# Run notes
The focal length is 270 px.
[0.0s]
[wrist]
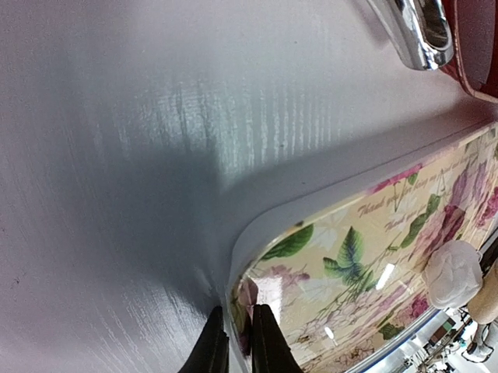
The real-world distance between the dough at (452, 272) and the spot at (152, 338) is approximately 18.2 cm.
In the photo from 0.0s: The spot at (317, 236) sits 9.0 cm from the camera.
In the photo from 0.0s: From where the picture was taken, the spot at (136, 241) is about 6.7 cm away.
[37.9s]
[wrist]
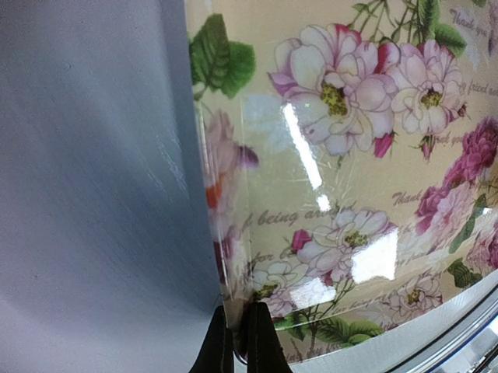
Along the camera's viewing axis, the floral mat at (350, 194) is 8.1 cm out.
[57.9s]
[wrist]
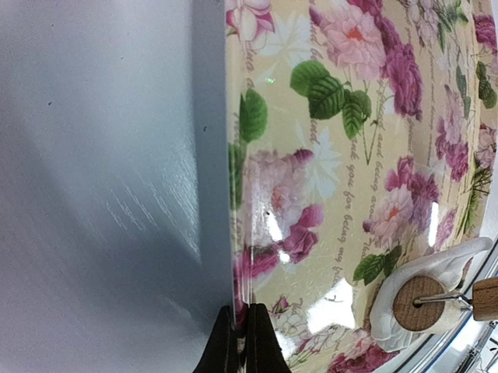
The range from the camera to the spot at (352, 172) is 9.2 cm.
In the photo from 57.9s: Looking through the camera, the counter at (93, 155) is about 6.4 cm away.
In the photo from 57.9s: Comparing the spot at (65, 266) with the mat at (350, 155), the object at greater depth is the mat at (350, 155).
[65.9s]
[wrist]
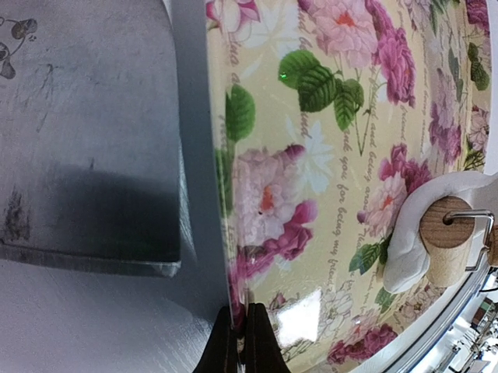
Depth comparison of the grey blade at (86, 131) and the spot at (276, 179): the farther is the spot at (276, 179).
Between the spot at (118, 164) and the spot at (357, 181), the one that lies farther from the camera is the spot at (357, 181).
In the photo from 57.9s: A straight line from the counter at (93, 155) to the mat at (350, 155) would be 8.3 cm long.
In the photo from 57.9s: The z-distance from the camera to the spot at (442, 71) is 10.2 cm.
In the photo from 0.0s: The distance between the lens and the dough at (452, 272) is 13.2 cm.
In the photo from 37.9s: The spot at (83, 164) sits 6.5 cm from the camera.
